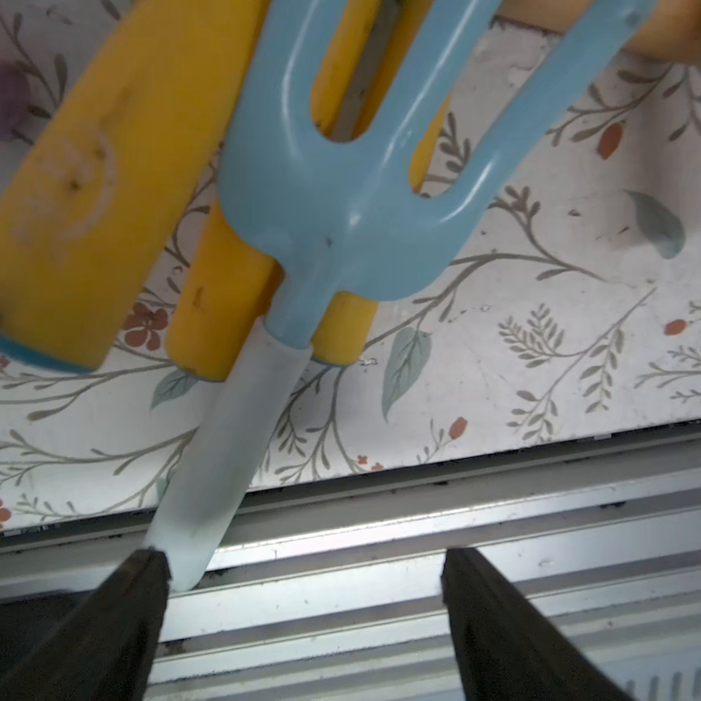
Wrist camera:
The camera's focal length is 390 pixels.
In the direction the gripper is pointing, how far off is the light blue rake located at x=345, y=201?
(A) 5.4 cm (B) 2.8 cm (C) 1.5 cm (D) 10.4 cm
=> (B) 2.8 cm
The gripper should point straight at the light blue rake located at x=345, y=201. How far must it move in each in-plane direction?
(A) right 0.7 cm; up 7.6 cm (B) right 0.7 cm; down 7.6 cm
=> (A) right 0.7 cm; up 7.6 cm
